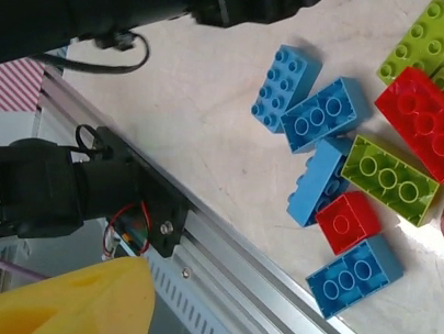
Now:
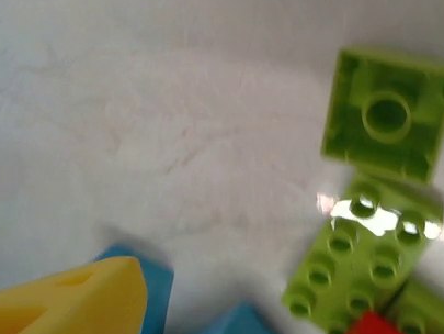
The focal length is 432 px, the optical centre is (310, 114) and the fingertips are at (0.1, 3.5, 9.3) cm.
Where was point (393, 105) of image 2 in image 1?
out of view
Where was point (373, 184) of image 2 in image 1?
[441, 1]
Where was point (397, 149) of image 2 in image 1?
out of view
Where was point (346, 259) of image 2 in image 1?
[417, 44]
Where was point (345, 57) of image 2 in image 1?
out of view
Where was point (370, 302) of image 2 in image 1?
[422, 64]
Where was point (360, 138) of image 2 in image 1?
out of view
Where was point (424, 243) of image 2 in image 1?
out of view
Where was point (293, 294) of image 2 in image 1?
[383, 65]
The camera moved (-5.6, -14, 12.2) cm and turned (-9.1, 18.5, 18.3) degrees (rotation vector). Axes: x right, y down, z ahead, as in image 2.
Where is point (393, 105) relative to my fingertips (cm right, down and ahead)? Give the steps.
In image 1: out of view, so can't triangulate
Depth by eye ~ 11.7 cm
Right of the camera = (x - centre x) * depth / focal length = (393 - 310) * 11.7 / 432 = 2.2 cm
Down from the camera = (y - centre y) * depth / focal length = (105 - 114) * 11.7 / 432 = -0.2 cm
Offset = (right, down, depth) - fingertips = (2.2, -0.2, 11.7) - (0.1, 3.5, 9.3) = (2.1, -3.7, 2.4) cm
Between the fingers? no
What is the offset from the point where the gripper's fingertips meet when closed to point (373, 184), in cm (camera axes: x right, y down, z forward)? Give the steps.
In image 1: (441, 1)
Lens distortion: small
With the camera's turn undone = (441, 1) rotated by (9.1, -18.5, -18.3) degrees = (249, -86)
Parallax in y = -86 - 184 = -270 px
Pixels from centre = -86 - 114 = -200 px
Depth = (focal length * move down - pixels from centre * move ahead) / parallax = (432 * (-14) - (-200) * 12.2) / (-270) = (-6048 - (-2440)) / (-270) = -3608 / (-270) = 13.4 cm
Right of the camera = (x - centre x) * depth / focal length = (373 - 310) * 13.4 / 432 = 2.0 cm
Down from the camera = (y - centre y) * depth / focal length = (184 - 114) * 13.4 / 432 = 2.2 cm
Offset = (right, down, depth) - fingertips = (2.0, 2.2, 13.4) - (0.1, 3.5, 9.3) = (1.9, -1.3, 4.1) cm
Between the fingers? no
